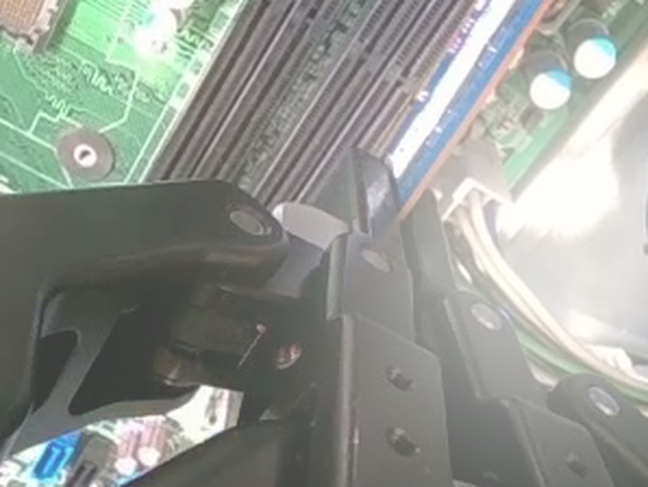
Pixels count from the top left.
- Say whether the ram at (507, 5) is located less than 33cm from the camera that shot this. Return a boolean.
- True
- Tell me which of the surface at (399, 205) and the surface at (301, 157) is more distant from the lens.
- The surface at (301, 157)
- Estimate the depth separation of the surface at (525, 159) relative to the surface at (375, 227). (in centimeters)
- 4.8cm
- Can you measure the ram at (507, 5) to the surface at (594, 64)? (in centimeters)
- 2.7cm
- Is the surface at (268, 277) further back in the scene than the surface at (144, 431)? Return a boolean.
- False
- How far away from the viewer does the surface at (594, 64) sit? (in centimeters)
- 15.7cm
